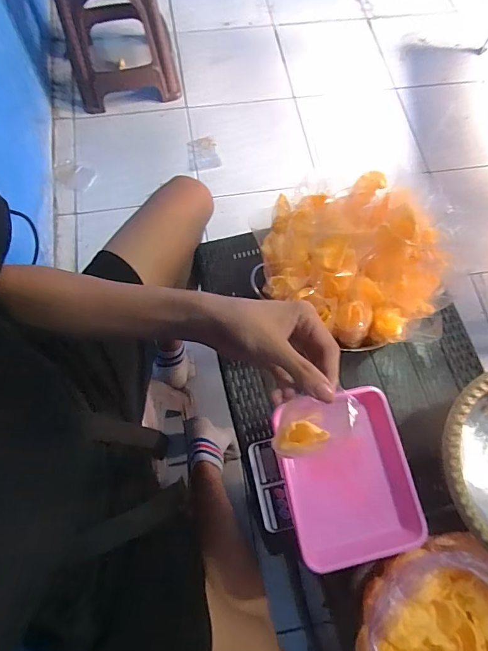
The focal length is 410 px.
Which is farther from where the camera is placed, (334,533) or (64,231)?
(64,231)

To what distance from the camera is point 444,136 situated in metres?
1.571

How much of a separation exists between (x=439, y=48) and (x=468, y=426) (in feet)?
5.920

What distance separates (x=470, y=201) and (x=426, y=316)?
1092 millimetres

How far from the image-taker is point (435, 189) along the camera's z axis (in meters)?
1.520

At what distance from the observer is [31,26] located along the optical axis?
1461 mm

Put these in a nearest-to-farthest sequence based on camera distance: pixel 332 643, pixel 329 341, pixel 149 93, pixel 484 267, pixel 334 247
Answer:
pixel 329 341 → pixel 334 247 → pixel 332 643 → pixel 484 267 → pixel 149 93

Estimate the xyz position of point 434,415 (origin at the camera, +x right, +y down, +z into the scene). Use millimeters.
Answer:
(329, 152, 700)

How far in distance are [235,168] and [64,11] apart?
764 mm

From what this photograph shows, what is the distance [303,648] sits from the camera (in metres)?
0.974

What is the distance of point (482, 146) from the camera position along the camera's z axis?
4.897ft

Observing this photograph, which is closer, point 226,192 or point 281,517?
point 281,517

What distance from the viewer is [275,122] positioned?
4.937 feet

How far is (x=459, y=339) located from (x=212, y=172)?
1.016 meters

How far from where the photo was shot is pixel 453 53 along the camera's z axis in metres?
1.679

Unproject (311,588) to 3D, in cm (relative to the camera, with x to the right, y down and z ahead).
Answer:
(16.3, 62.9, 100.0)

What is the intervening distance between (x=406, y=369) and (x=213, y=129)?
1.175 metres

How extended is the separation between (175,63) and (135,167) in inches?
20.71

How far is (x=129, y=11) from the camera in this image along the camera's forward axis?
1429mm

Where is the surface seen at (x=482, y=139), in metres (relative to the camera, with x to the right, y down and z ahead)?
(0.906, -0.711, 1.499)

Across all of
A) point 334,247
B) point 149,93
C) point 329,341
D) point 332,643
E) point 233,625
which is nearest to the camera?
point 329,341

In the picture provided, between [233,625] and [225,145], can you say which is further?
[225,145]

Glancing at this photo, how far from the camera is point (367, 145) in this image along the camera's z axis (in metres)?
1.622
